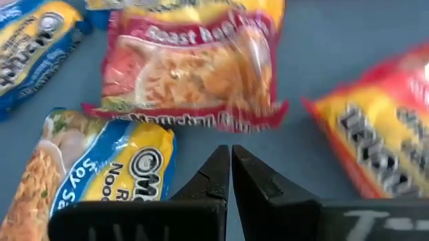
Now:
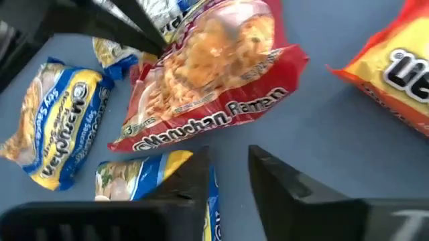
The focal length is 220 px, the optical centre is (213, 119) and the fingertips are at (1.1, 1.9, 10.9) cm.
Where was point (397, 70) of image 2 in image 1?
[348, 119]
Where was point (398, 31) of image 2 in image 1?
[358, 91]
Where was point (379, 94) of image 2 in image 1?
[329, 132]
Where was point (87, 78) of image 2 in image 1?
[63, 13]
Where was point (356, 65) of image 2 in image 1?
[322, 105]
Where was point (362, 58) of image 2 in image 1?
[329, 101]
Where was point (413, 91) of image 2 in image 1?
[352, 138]
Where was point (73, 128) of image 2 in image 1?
[29, 60]
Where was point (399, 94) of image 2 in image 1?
[342, 136]
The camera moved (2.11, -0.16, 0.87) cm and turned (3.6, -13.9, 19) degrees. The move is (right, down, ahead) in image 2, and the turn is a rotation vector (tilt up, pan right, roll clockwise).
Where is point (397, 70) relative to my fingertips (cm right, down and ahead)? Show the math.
Same point in image 1: (348, 119)
Lens distortion: small
Corrected for the turn = (348, 119) rotated by (-3.6, 13.9, -19) degrees = (427, 71)
Disparity in x = 427 - 397 = 30 px
Pixels from centre = 427 - 213 = 214 px
Depth = (focal length · move right - pixels from centre · move ahead) / disparity = (220 · 2.11 - 214 · 0.87) / 30 = (464.2 - 186.18) / 30 = 278.02 / 30 = 9.3 cm
Right of the camera ≈ 7.9 cm
Down from the camera ≈ -2.1 cm
From the fingertips = (right, down, depth) - fingertips = (7.9, -2.1, 9.3) - (1.1, 1.9, 10.9) = (6.8, -4.0, -1.6) cm
Between the fingers? no
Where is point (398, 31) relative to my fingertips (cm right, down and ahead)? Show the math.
Same point in image 1: (358, 91)
Lens distortion: small
Corrected for the turn = (358, 91) rotated by (-3.6, 13.9, -19) degrees = (427, 36)
Disparity in x = 427 - 398 = 29 px
Pixels from centre = 427 - 213 = 214 px
Depth = (focal length · move right - pixels from centre · move ahead) / disparity = (220 · 2.11 - 214 · 0.87) / 29 = (464.2 - 186.18) / 29 = 278.02 / 29 = 9.6 cm
Right of the camera ≈ 8.2 cm
Down from the camera ≈ -3.9 cm
From the fingertips = (right, down, depth) - fingertips = (8.2, -3.9, 9.6) - (1.1, 1.9, 10.9) = (7.1, -5.8, -1.3) cm
Between the fingers? no
